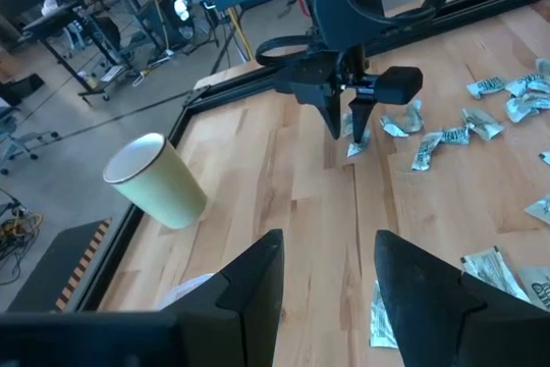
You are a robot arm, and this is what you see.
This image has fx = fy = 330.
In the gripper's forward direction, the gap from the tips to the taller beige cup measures 29.6 cm.
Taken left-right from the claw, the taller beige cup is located 20.3 cm to the left.
